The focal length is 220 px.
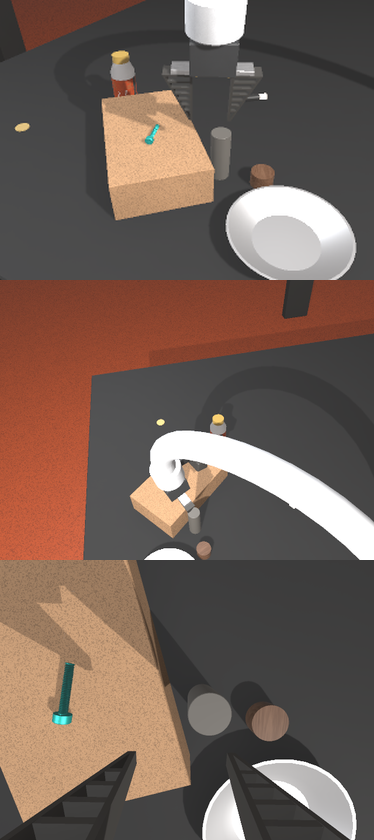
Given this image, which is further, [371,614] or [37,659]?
[371,614]

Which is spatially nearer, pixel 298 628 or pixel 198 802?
pixel 298 628

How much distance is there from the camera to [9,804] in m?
0.22

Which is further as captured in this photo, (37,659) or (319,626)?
(319,626)

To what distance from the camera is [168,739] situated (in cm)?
15.3

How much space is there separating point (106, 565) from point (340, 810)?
0.28m

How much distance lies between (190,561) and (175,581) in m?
0.02

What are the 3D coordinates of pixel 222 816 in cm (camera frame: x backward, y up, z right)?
(-21.5, -11.4, 3.5)

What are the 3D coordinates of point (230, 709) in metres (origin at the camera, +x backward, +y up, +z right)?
(-0.135, -0.006, 0.027)

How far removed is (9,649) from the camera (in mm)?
144

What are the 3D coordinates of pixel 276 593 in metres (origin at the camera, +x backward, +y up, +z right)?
(-0.194, 0.094, 0.079)

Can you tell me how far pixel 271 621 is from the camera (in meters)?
0.20

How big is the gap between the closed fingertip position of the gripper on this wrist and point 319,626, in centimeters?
18.0

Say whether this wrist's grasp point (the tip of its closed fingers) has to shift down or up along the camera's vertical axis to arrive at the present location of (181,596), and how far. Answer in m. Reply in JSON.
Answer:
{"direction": "up", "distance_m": 0.121}

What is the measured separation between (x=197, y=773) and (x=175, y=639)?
132 millimetres

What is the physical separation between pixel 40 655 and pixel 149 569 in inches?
4.57

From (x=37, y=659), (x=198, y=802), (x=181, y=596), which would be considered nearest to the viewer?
(x=37, y=659)

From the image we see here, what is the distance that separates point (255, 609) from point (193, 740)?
134 millimetres

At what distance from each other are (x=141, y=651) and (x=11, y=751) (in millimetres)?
117

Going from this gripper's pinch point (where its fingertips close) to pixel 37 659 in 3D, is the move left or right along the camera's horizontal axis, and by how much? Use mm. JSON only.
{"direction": "left", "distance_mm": 97}

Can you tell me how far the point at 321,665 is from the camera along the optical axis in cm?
20.3

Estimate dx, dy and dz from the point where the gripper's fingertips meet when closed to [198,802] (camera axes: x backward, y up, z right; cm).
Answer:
(-11.7, -7.6, 1.4)

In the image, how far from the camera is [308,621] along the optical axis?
19.7cm

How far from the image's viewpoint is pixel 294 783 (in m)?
0.21

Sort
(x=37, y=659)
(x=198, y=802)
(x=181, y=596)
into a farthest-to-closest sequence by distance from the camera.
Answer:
(x=198, y=802) > (x=181, y=596) > (x=37, y=659)

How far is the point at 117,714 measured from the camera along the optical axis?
151 millimetres

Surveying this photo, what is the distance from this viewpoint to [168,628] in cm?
19.9
